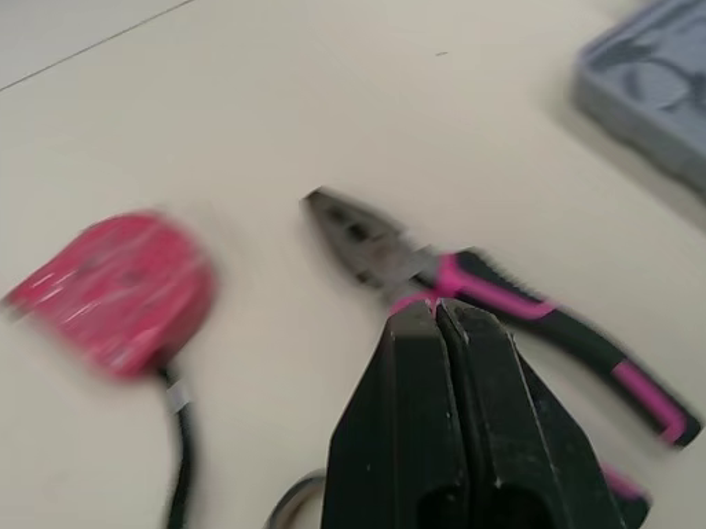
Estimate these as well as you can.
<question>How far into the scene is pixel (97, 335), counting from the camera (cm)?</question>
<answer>About 17.8 cm</answer>
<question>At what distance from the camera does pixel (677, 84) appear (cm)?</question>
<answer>About 22.6 cm</answer>
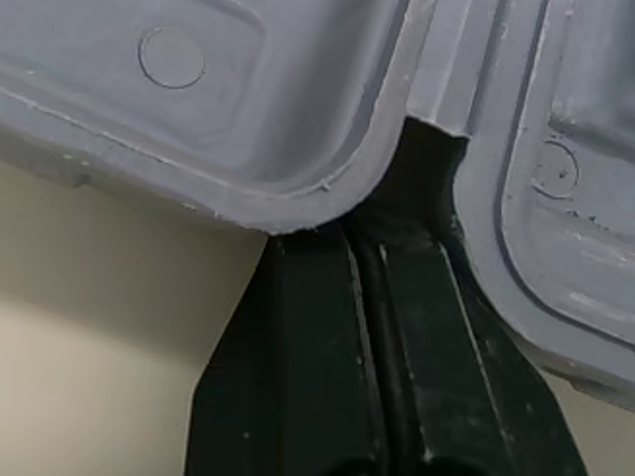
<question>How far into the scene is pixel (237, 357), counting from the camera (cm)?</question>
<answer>About 7.0 cm</answer>
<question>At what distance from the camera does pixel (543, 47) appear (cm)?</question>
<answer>About 8.6 cm</answer>
